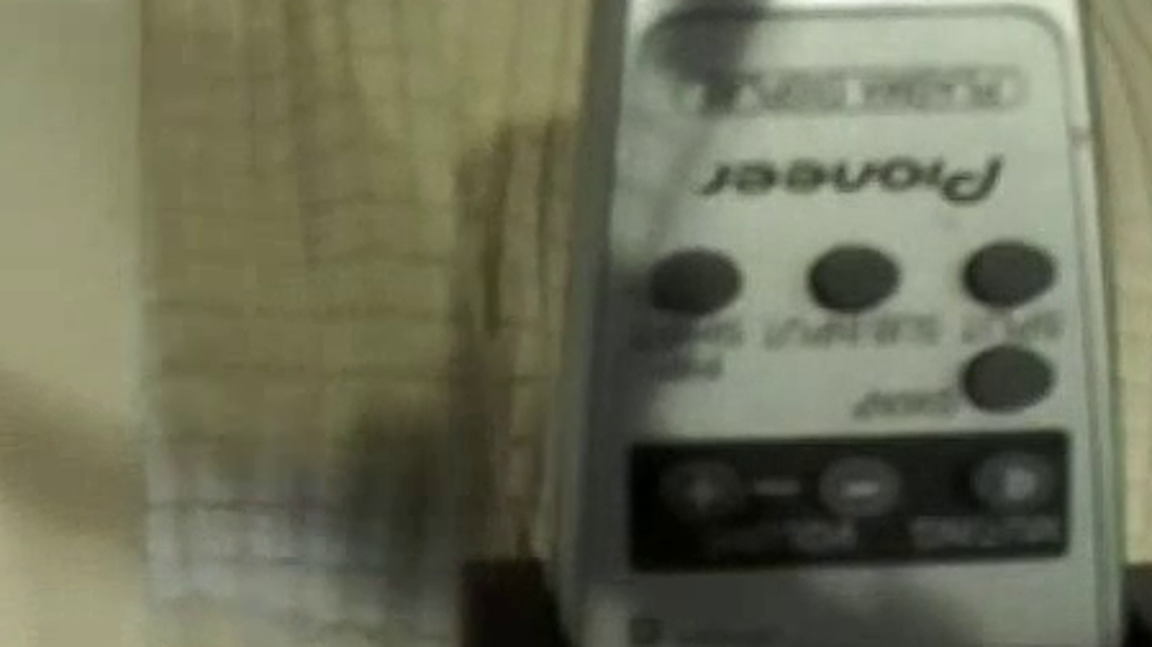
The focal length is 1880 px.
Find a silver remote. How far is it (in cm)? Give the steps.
Pixel: (855, 376)
Opposite edges: (571, 389), (1115, 392)
Apparent size = √((1115 - 571)² + (392 - 389)²) = 544 px
Real size ≈ 4.3 cm
Depth = focal length · real size / apparent size = 1880 · 4.3 / 544 = 14.9 cm
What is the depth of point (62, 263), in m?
0.215
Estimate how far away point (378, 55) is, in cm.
22.6
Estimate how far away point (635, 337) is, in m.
0.147
